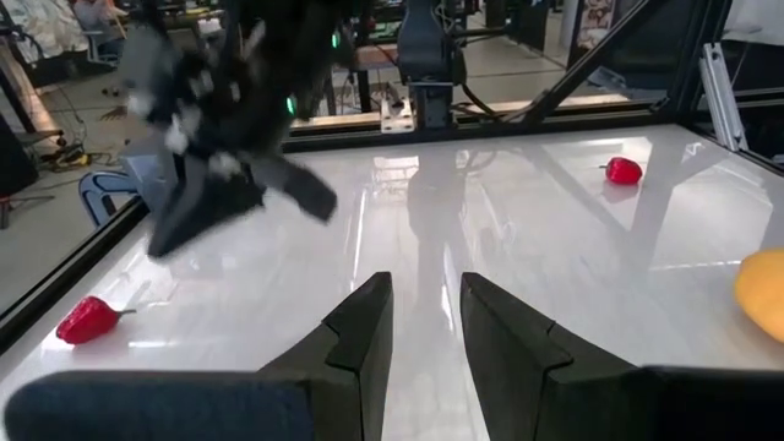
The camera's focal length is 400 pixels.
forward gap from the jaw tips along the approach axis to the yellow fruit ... 12.0 cm.
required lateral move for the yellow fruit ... Right.
